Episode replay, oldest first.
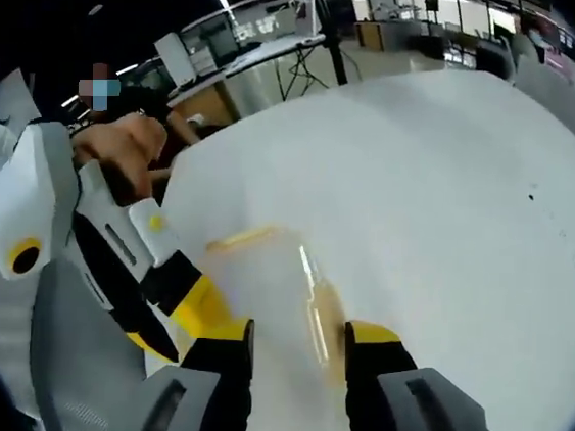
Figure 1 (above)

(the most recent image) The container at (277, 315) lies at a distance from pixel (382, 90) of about twenty-one inches.
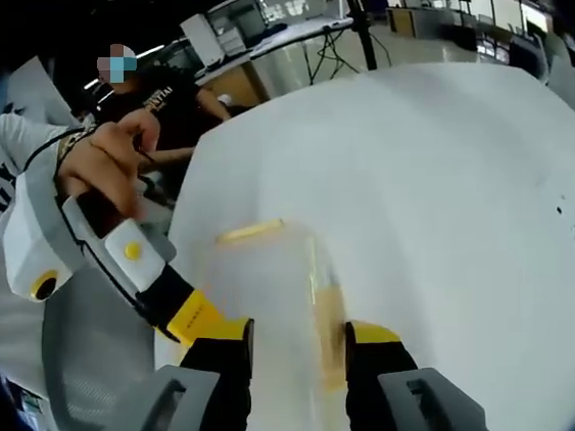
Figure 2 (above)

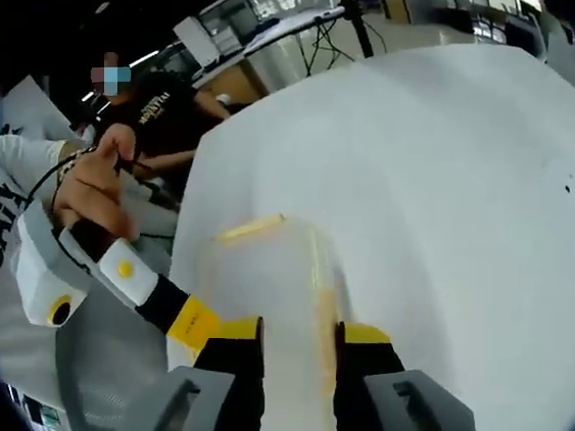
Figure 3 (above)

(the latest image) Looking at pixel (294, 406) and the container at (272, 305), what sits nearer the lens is pixel (294, 406).
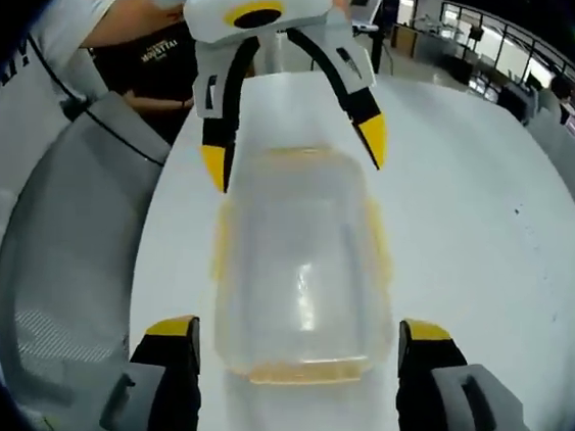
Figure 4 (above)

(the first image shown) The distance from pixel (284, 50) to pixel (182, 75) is one hundred forty-nine inches.
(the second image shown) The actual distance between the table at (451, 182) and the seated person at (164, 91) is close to forty-two inches.
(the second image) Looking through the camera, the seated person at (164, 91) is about thirty inches away.
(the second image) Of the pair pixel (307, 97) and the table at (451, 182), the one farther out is pixel (307, 97).
